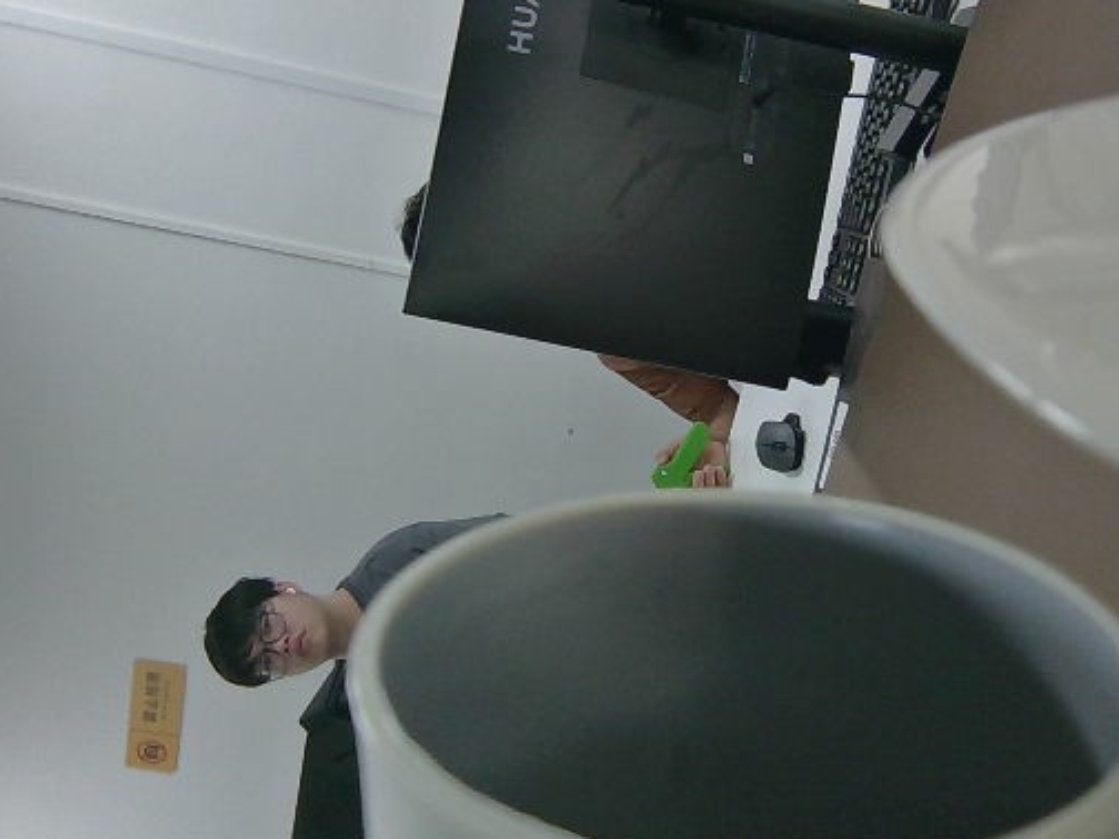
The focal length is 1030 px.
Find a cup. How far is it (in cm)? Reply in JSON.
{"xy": [660, 695], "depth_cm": 14.8}
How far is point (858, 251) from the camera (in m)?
1.063
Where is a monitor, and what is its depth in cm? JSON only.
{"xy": [629, 174], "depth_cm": 81.2}
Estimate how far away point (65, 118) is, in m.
2.455
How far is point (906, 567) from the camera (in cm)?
13.9
